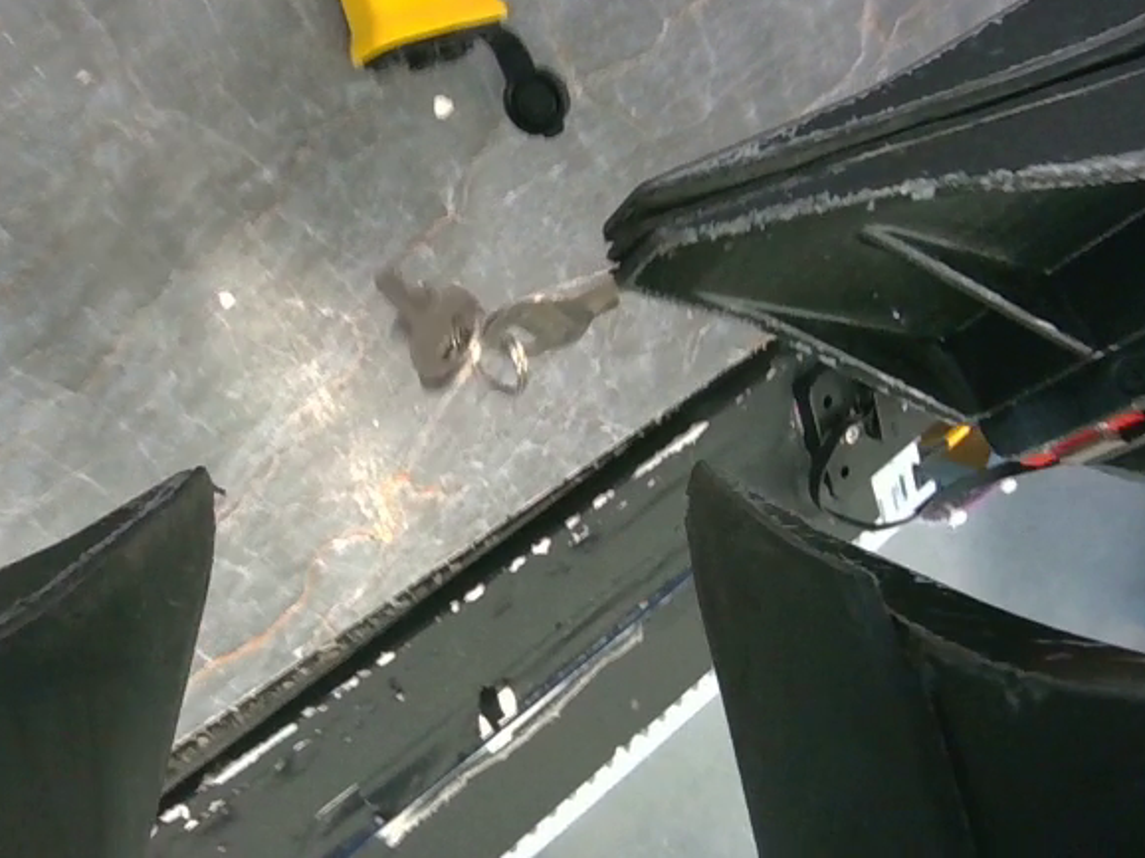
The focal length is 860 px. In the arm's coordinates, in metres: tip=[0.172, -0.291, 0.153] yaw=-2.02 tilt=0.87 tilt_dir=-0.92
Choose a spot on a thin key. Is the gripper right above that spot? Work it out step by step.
Thin key: pixel (551, 318)
Where the gripper would land: (244, 393)
Gap right in the image ≈ 0.117 m
Gap up in the image ≈ 0.020 m
Image right, in the arm's axes = (cos(yaw), sin(yaw)) = (cos(-2.02), sin(-2.02)) = (-0.434, -0.901)
Image up, in the arm's axes = (-sin(yaw), cos(yaw)) = (0.901, -0.434)
Move = gap right × image right + gap up × image up = 0.117 × (-0.434, -0.901) + 0.020 × (0.901, -0.434) = (-0.033, -0.114) m
Target = tip + move = (0.172, -0.291) + (-0.033, -0.114) = (0.139, -0.405) m
Length of the move = √((-0.033)² + (-0.114)²) = 0.119 m
Lined up (within 0.02 m)? 0.119 ≥ 0.02, so no
